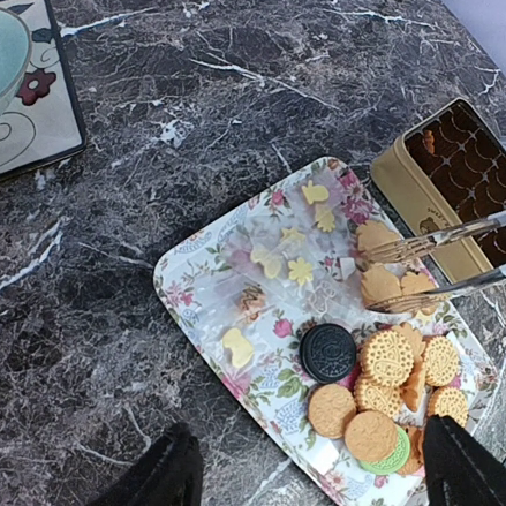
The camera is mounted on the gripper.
- For the slowest grab of the gold tin near x=402, y=180, should the gripper parked at the left or right edge of the picture be used?
- Left.
- If the camera had to face the cookie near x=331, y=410 squarely, which way would it rotate, left or right?
- Right.
